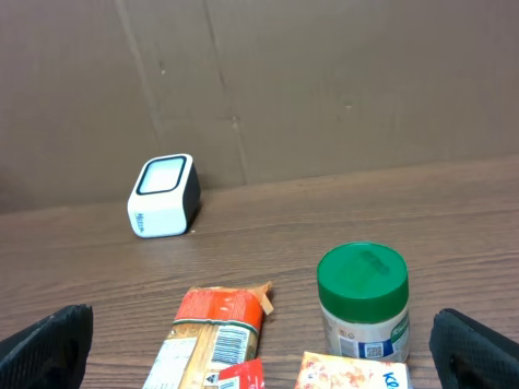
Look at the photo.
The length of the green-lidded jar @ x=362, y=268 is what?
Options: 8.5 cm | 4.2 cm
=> 8.5 cm
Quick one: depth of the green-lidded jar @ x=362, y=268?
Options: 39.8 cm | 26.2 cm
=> 26.2 cm
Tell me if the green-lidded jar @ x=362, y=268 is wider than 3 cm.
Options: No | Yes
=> Yes
